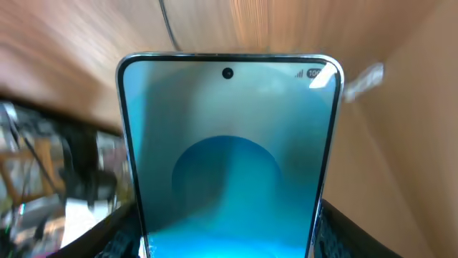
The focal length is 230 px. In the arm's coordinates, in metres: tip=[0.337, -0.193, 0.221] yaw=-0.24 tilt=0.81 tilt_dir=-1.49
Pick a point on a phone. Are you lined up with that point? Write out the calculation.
Phone: pixel (230, 114)
Spot straight below the gripper: (227, 211)
Gap right in the image ≈ 0.010 m
Gap up in the image ≈ 0.032 m
Image right, in the arm's axes = (cos(yaw), sin(yaw)) = (cos(-0.24), sin(-0.24)) = (0.971, -0.238)
Image up, in the arm's axes = (-sin(yaw), cos(yaw)) = (0.238, 0.971)
Move = gap right × image right + gap up × image up = 0.010 × (0.971, -0.238) + 0.032 × (0.238, 0.971) = (0.017, 0.029) m
Target = tip + move = (0.337, -0.193) + (0.017, 0.029) = (0.354, -0.164) m
Length of the move = √(0.017² + 0.029²) = 0.034 m
Lined up (within 0.02 m)? 0.034 ≥ 0.02, so no
